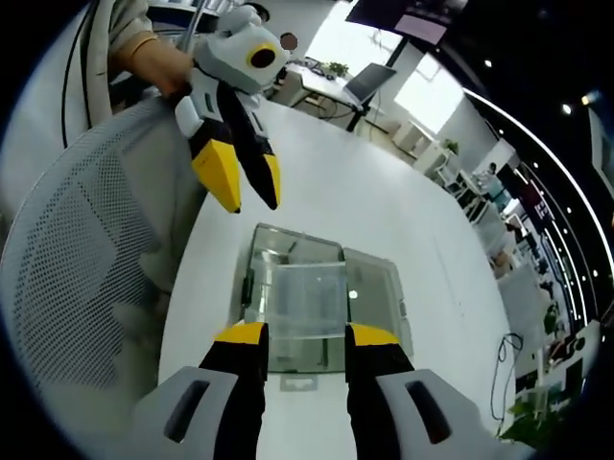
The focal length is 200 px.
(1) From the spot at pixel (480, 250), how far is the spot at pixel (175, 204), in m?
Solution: It's about 1.165 m.
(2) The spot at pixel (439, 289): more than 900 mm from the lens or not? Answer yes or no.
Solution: No.
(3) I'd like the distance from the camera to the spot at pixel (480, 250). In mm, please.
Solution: It's roughly 739 mm from the lens.
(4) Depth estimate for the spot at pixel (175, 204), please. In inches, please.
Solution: It's roughly 9.3 in from the lens.
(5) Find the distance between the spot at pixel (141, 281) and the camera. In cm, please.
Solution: The depth is 16.4 cm.
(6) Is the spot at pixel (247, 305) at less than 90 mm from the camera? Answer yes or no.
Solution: No.
